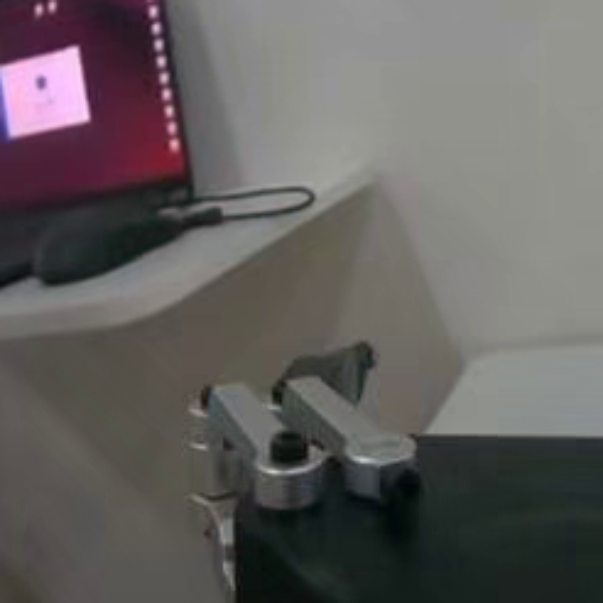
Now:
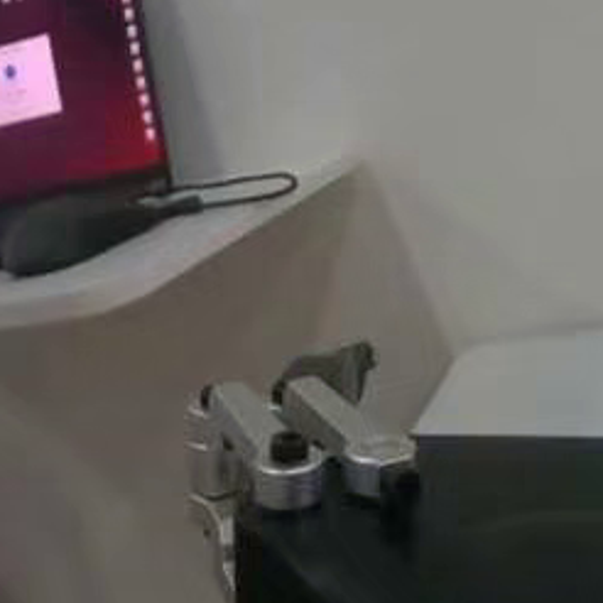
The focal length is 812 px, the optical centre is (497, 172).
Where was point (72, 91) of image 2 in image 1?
[100, 102]
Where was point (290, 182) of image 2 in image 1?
[308, 197]
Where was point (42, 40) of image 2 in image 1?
[73, 52]
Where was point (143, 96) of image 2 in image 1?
[168, 108]
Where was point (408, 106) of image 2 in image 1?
[424, 122]
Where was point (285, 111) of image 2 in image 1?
[305, 124]
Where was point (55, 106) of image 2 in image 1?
[83, 116]
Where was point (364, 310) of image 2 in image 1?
[375, 316]
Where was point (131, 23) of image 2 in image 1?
[158, 37]
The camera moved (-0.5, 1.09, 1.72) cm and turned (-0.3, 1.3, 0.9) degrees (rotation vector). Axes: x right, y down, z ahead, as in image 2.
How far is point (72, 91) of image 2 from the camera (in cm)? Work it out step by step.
Match in image 1: (100, 102)
Lens distortion: small
Corrected for the turn = (100, 102) rotated by (0.3, -1.3, -0.9) degrees = (76, 103)
Disparity in y = 103 - 91 = 12 px
Pixels from centre = 103 - 172 = -69 px
Depth = (focal length × move down - pixels from centre × move ahead) / disparity = (812 × 1.09 - (-69) × 1.72) / 12 = (885.08 - (-118.68)) / 12 = 1003.76 / 12 = 83.6 cm
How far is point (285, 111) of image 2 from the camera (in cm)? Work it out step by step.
Match in image 1: (305, 124)
Lens distortion: small
Corrected for the turn = (305, 124) rotated by (0.3, -1.3, -0.9) degrees = (285, 123)
Disparity in y = 123 - 111 = 12 px
Pixels from centre = 123 - 172 = -49 px
Depth = (focal length × move down - pixels from centre × move ahead) / disparity = (812 × 1.09 - (-49) × 1.72) / 12 = (885.08 - (-84.28)) / 12 = 969.36 / 12 = 80.8 cm
